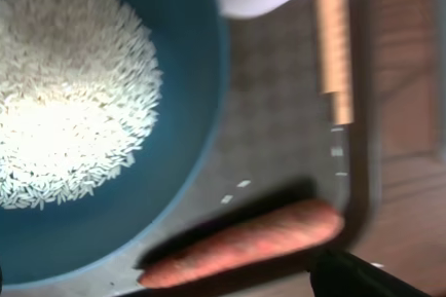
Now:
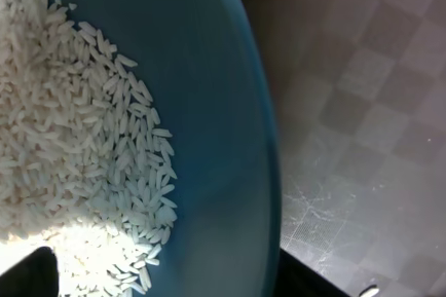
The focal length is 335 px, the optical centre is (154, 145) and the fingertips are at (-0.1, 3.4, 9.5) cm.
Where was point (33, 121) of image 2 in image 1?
[89, 51]
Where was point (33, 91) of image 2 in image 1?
[94, 35]
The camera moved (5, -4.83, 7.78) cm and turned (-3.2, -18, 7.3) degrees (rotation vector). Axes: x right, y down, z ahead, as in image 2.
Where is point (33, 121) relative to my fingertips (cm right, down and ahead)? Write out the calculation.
In image 1: (89, 51)
Lens distortion: small
Without the rotation = (89, 51) rotated by (3.2, 18, -7.3) degrees = (182, 34)
Disparity in x = 182 - 33 = 149 px
Pixels from centre = 182 - 154 = 28 px
Depth = (focal length * move right - pixels from centre * move ahead) / disparity = (335 * 5 - 28 * 7.78) / 149 = (1675 - 217.84) / 149 = 1457.16 / 149 = 9.8 cm
Right of the camera = (x - centre x) * depth / focal length = (33 - 154) * 9.8 / 335 = -3.5 cm
Down from the camera = (y - centre y) * depth / focal length = (121 - 145) * 9.8 / 335 = -0.7 cm
From the fingertips = (right, down, depth) - fingertips = (-3.5, -0.7, 9.8) - (-0.1, 3.4, 9.5) = (-3.4, -4.1, 0.3) cm
Between the fingers? no
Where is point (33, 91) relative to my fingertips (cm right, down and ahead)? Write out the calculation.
In image 1: (94, 35)
Lens distortion: small
Without the rotation = (94, 35) rotated by (3.2, 18, -7.3) degrees = (185, 17)
Disparity in x = 185 - 33 = 152 px
Pixels from centre = 185 - 154 = 31 px
Depth = (focal length * move right - pixels from centre * move ahead) / disparity = (335 * 5 - 31 * 7.78) / 152 = (1675 - 241.18) / 152 = 1433.82 / 152 = 9.4 cm
Right of the camera = (x - centre x) * depth / focal length = (33 - 154) * 9.4 / 335 = -3.4 cm
Down from the camera = (y - centre y) * depth / focal length = (91 - 145) * 9.4 / 335 = -1.5 cm
From the fingertips = (right, down, depth) - fingertips = (-3.4, -1.5, 9.4) - (-0.1, 3.4, 9.5) = (-3.3, -4.9, -0.1) cm
Between the fingers? no
